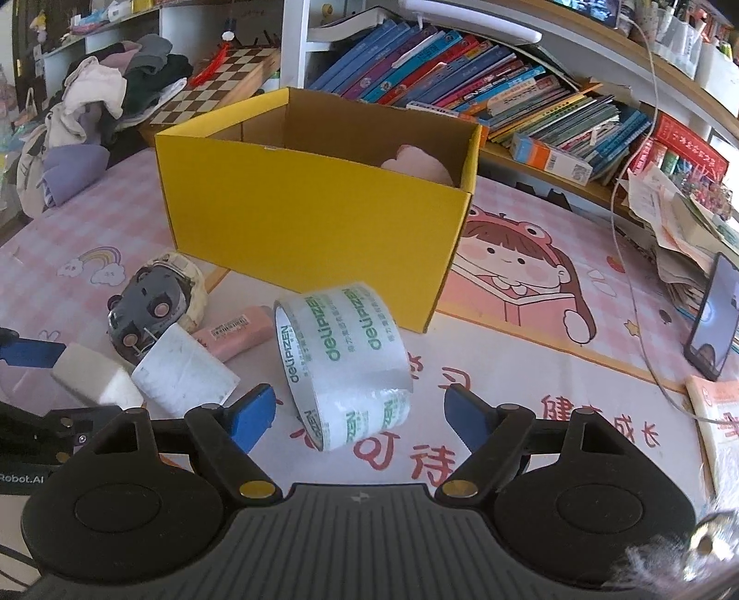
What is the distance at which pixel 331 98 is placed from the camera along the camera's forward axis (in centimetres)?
35.1

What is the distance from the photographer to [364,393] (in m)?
0.145

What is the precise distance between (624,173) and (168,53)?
3.203 feet

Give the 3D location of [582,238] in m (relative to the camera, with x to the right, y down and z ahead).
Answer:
(0.329, -0.104, 0.426)

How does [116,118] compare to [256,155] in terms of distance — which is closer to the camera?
[256,155]

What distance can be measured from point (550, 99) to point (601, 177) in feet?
0.582

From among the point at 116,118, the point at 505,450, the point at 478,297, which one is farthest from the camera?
the point at 116,118

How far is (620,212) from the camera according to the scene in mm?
438

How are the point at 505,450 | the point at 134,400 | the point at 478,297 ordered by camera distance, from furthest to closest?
the point at 478,297 > the point at 134,400 > the point at 505,450

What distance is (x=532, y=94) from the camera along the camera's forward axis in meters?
0.462

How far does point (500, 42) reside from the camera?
416mm

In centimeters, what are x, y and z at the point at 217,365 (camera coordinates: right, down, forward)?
(-8.0, 3.2, 17.9)

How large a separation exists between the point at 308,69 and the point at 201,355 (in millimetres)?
602

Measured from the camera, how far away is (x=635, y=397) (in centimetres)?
23.3

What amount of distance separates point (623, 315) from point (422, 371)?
10.74 inches

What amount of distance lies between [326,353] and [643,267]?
0.535 metres

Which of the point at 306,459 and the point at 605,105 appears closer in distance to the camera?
the point at 306,459

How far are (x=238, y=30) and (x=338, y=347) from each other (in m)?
1.021

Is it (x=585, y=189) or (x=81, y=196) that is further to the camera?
(x=585, y=189)

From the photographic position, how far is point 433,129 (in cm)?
33.8

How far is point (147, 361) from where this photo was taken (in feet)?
0.528

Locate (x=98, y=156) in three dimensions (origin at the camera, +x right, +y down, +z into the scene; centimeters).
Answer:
(-39.5, -22.9, 36.8)

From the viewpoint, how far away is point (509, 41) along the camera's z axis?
15.80 inches
